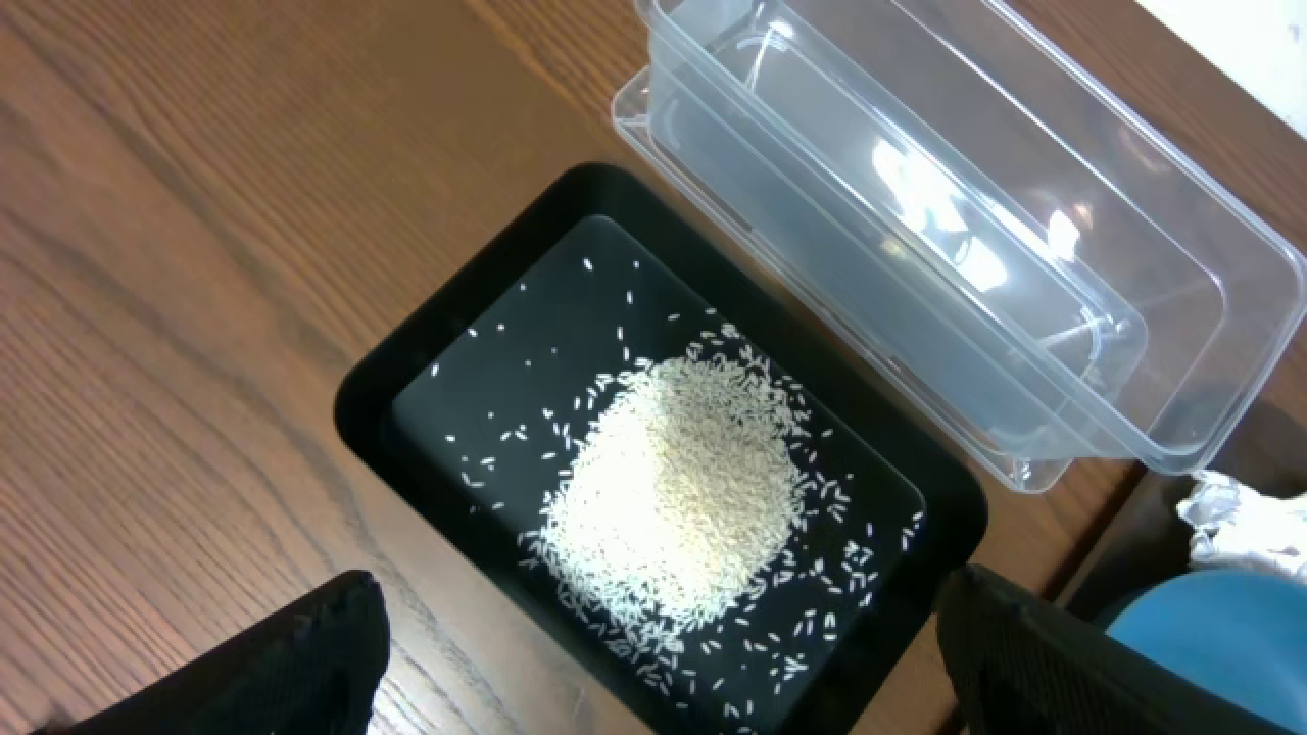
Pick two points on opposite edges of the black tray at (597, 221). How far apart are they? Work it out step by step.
Actual size ≈ 28.4 cm
Edge pixels: (455, 274), (887, 671)
Size in the image = √((887 − 455)² + (671 − 274)²) = 587 px
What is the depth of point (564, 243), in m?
0.36
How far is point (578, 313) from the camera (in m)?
0.35
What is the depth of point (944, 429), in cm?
36.4
